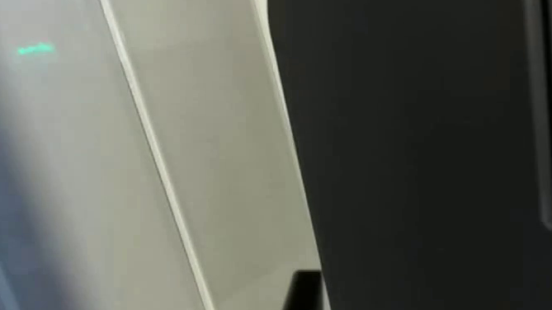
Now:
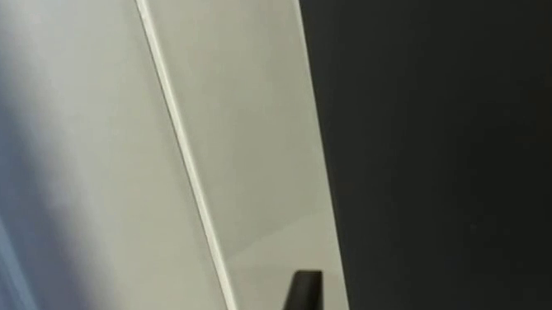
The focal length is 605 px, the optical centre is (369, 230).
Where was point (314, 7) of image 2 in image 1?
[290, 72]
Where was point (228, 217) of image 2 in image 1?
[216, 264]
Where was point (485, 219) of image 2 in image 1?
[448, 243]
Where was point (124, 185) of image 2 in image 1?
[118, 239]
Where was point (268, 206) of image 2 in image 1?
[253, 252]
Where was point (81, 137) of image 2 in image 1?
[77, 197]
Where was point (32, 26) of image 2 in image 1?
[31, 100]
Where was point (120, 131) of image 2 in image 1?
[113, 190]
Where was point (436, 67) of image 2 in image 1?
[396, 117]
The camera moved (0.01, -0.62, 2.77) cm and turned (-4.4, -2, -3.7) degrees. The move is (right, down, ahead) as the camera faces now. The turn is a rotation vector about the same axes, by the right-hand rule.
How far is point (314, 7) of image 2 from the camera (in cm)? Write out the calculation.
Same point in image 1: (290, 72)
Lens distortion: small
Without the rotation = (290, 72) rotated by (4.4, 2, 3.7) degrees = (322, 18)
Disparity in y = 18 - 7 = 11 px
Pixels from centre = 18 - 230 = -212 px
Depth = (focal length * move down - pixels from centre * move ahead) / disparity = (605 * (-0.62) - (-212) * 2.77) / 11 = (-375.1 - (-587.24)) / 11 = 212.14 / 11 = 19.3 cm
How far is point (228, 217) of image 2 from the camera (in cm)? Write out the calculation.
Same point in image 1: (216, 264)
Lens distortion: small
Without the rotation = (216, 264) rotated by (4.4, 2, 3.7) degrees = (238, 208)
Disparity in x = 238 - 228 = 10 px
Pixels from centre = 238 - 369 = -131 px
Depth = (focal length * move right - pixels from centre * move ahead) / disparity = (605 * 0.01 - (-131) * 2.77) / 10 = (6.05 - (-362.87)) / 10 = 368.92 / 10 = 36.9 cm
